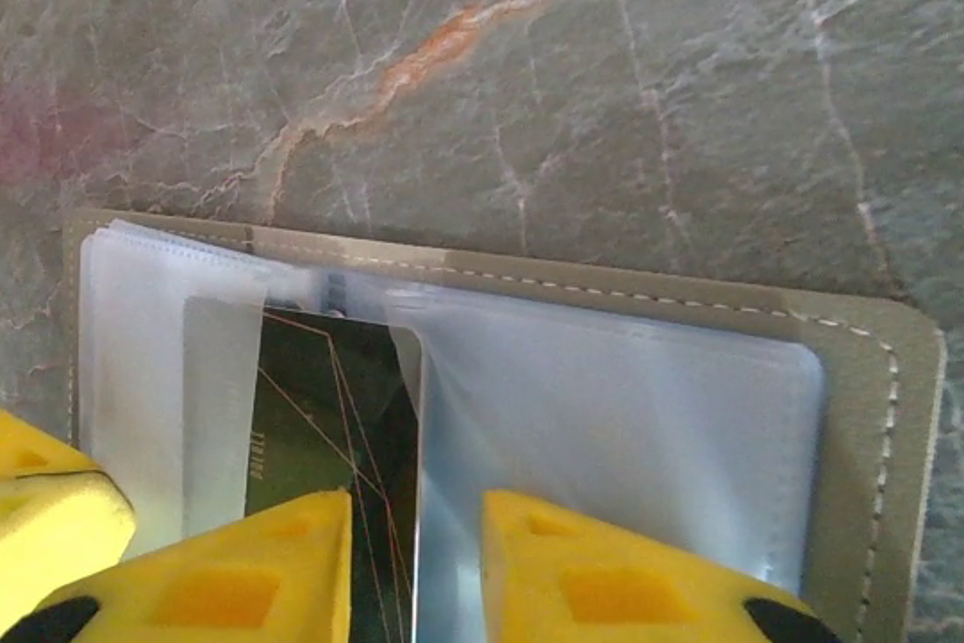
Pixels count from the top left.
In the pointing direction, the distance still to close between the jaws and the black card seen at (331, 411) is 1 in.
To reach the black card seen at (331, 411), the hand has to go left.
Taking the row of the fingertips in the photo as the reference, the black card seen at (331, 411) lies above it.
